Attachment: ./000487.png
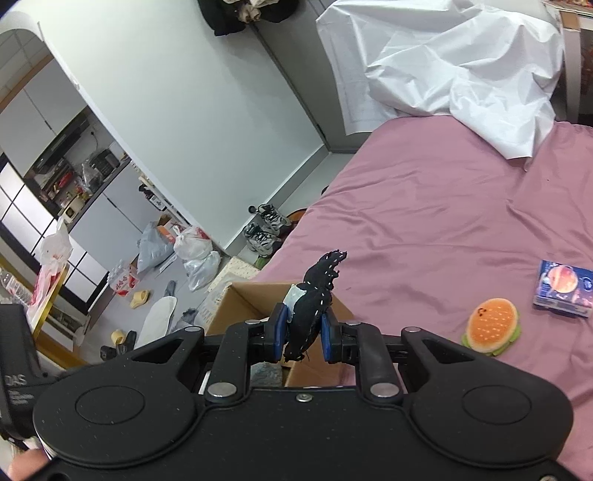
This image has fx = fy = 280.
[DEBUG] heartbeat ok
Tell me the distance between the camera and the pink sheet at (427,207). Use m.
0.384
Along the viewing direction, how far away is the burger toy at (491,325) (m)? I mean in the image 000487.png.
0.204
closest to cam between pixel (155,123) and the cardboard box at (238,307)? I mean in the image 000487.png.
cardboard box at (238,307)
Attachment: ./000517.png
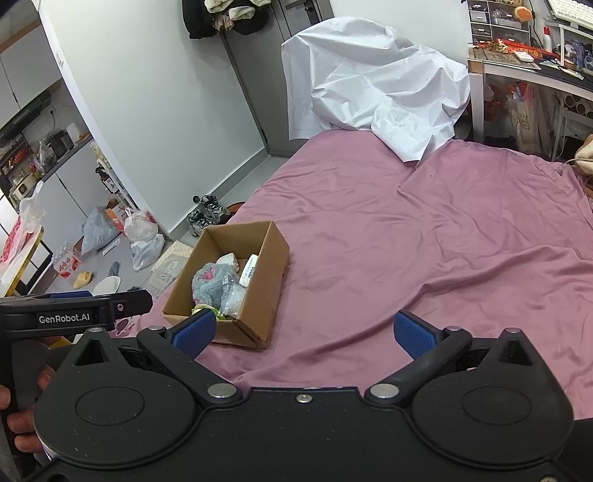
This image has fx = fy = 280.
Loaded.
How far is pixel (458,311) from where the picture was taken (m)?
0.330
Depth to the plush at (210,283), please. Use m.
0.431
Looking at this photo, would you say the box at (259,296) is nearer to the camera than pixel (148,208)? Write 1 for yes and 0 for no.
1
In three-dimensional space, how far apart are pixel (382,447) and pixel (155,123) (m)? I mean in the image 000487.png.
1.343
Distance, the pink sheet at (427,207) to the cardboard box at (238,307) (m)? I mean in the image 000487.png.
0.308
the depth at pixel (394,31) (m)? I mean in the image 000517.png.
0.750
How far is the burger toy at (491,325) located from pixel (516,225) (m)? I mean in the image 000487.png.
0.154
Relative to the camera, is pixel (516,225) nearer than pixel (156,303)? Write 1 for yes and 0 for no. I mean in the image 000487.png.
1
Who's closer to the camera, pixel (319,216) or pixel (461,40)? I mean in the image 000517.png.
pixel (319,216)
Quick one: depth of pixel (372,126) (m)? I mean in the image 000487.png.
0.758
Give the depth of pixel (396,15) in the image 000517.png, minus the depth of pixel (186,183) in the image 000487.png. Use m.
-0.447
